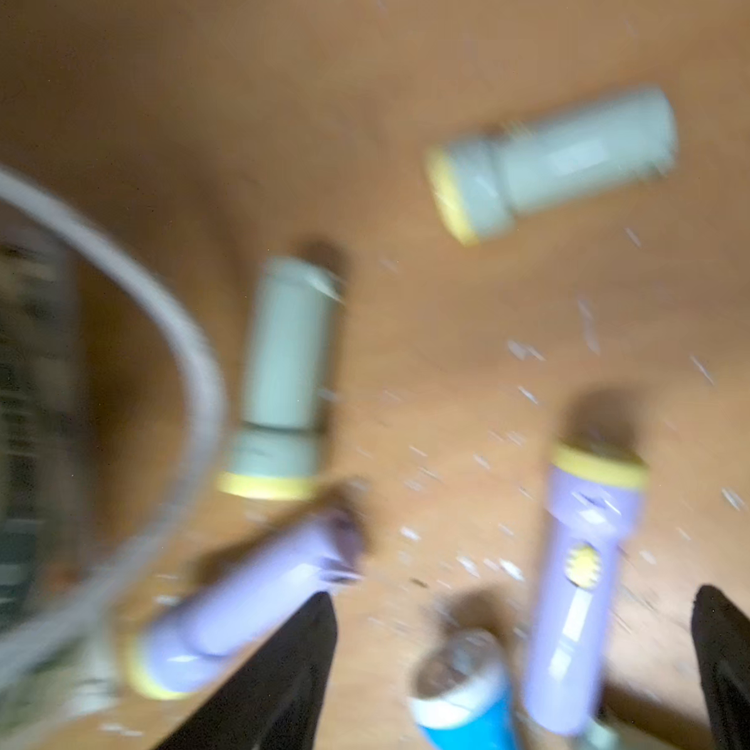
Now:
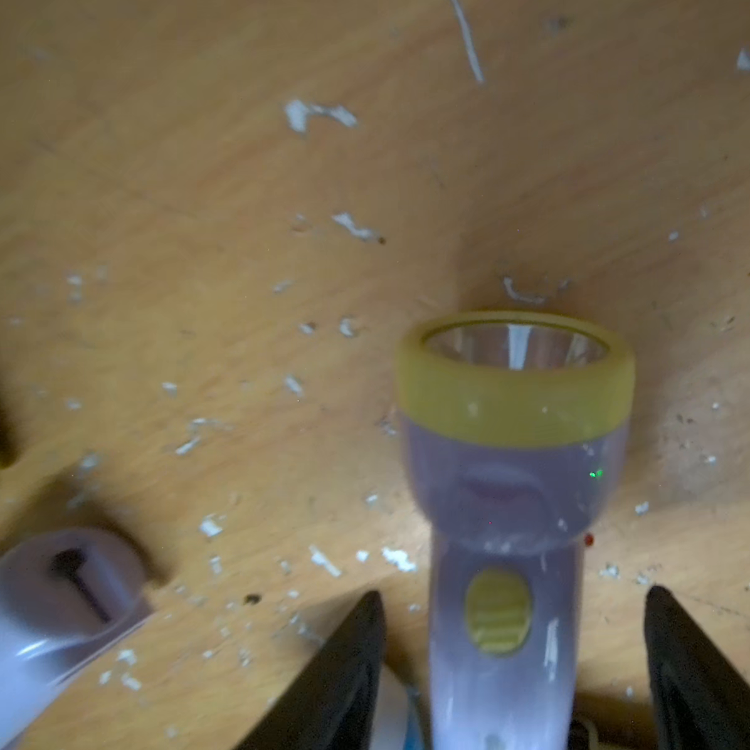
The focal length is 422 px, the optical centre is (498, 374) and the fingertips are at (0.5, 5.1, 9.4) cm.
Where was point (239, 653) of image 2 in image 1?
[396, 622]
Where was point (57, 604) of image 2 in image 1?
[336, 543]
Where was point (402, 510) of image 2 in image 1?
[518, 538]
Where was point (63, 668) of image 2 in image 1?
[326, 579]
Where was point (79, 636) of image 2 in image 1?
[342, 563]
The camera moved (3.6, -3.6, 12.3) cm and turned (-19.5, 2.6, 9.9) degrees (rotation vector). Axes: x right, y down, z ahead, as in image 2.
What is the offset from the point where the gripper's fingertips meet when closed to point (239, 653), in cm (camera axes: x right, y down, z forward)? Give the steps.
Same point in image 1: (396, 622)
Lens distortion: small
Corrected for the turn = (396, 622) rotated by (19.5, -2.6, -9.9) degrees = (417, 471)
Shift in y = 471 - 653 = -182 px
Pixels from centre = 471 - 374 = 97 px
Depth = (focal length · move down - pixels from centre · move ahead) / shift = (422 · (-3.6) - 97 · 12.3) / (-182) = (-1519.2 - 1193.1) / (-182) = -2712.3 / (-182) = 14.9 cm
Right of the camera ≈ -9.2 cm
Down from the camera ≈ 9.2 cm
Offset = (right, down, depth) - fingertips = (-9.2, 9.2, 14.9) - (0.5, 5.1, 9.4) = (-9.7, 4.1, 5.5) cm
Between the fingers? no
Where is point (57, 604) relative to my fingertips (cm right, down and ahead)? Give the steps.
Same point in image 1: (336, 543)
Lens distortion: small
Corrected for the turn = (336, 543) rotated by (19.5, -2.6, -9.9) degrees = (346, 418)
Shift in x = 346 - 57 = 289 px
Pixels from centre = 346 - 498 = -152 px
Depth = (focal length · move right - pixels from centre · move ahead) / shift = (422 · 3.6 - (-152) · 12.3) / 289 = (1519.2 - (-1869.6)) / 289 = 3388.8 / 289 = 11.7 cm
Right of the camera ≈ -12.3 cm
Down from the camera ≈ 6.0 cm
Offset = (right, down, depth) - fingertips = (-12.3, 6.0, 11.7) - (0.5, 5.1, 9.4) = (-12.8, 0.9, 2.3) cm
Between the fingers? no
